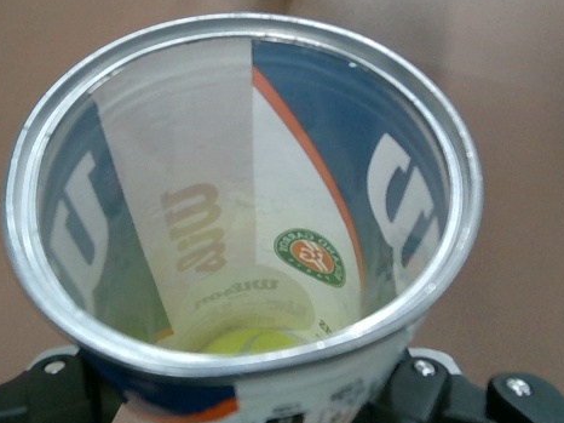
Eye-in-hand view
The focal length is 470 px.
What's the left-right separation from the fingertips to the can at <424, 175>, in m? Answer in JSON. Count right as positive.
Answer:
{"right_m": 0.047}
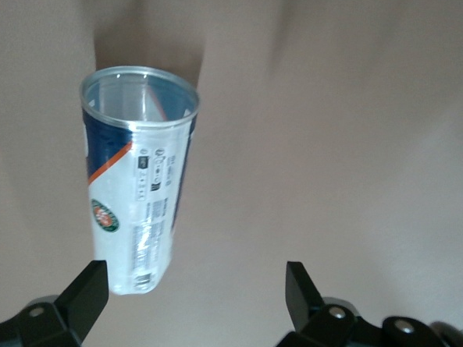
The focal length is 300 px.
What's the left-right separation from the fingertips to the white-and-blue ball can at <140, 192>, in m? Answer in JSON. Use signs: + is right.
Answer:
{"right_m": -0.040}
